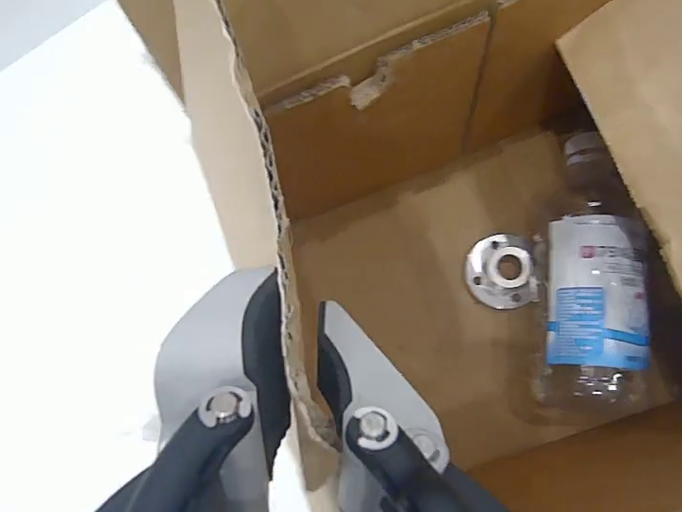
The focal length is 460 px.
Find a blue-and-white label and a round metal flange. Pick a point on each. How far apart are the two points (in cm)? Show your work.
Blue-and-white label: at (598, 276), depth ≈ 24.7 cm
Round metal flange: at (500, 276), depth ≈ 32.8 cm
Offset across the image ≈ 2.1 cm
Depth offset = 32.8 − 24.7 = 8.1 cm
Straight-line distance = √(offset across the image² + depth offset²) = √(2.1² + 8.1²) = 8.4 cm
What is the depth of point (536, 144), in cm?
33.5
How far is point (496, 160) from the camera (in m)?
0.342
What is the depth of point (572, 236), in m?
0.257
